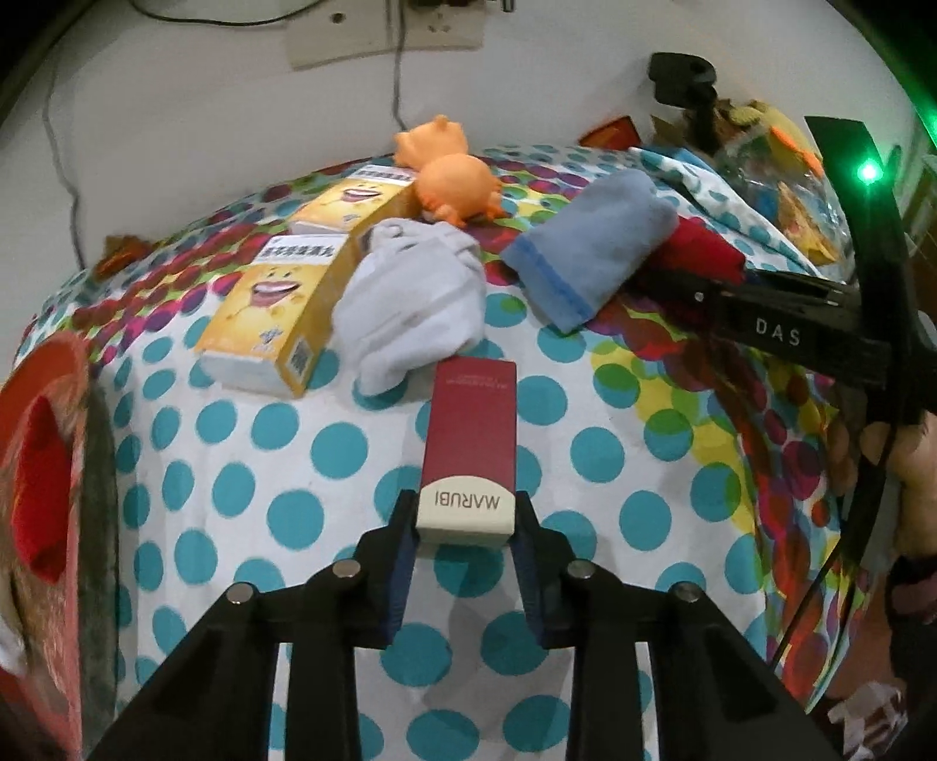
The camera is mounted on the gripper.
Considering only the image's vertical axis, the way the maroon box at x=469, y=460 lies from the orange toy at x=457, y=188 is down.
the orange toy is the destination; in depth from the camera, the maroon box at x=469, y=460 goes farther
